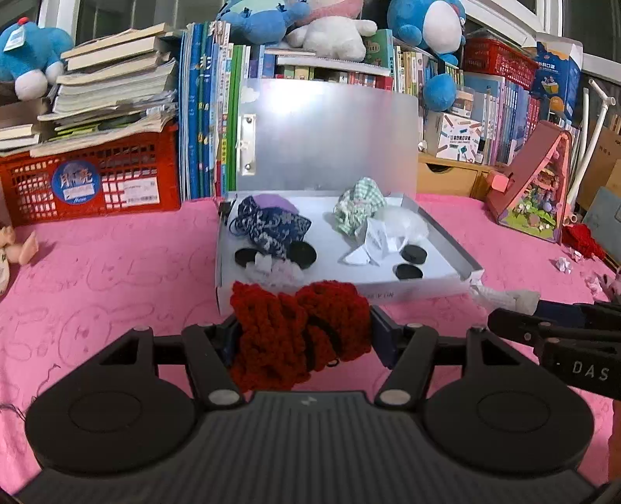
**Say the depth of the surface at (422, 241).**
40.8 cm

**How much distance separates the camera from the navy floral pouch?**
34.6 cm

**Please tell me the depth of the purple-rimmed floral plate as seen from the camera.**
I can't answer that: there isn't a purple-rimmed floral plate in the photo.

